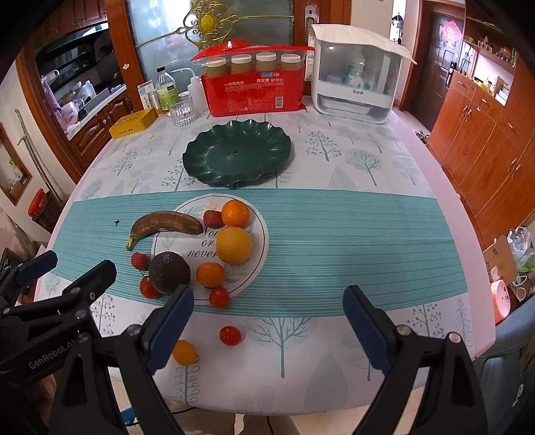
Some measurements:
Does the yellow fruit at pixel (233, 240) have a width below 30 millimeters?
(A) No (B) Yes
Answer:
A
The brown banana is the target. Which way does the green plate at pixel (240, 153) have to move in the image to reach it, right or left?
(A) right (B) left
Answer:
B
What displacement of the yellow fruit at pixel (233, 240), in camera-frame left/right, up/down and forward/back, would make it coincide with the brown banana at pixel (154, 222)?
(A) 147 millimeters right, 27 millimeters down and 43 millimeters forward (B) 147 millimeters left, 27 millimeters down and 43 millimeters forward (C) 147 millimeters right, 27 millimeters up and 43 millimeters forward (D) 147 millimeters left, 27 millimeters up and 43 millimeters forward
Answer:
D
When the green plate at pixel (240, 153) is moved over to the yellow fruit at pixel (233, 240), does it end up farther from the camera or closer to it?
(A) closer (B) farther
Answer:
A
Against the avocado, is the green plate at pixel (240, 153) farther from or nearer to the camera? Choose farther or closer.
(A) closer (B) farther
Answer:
B
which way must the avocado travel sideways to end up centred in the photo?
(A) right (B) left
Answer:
A
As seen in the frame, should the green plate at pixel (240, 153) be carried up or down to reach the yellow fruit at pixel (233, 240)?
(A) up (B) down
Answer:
B
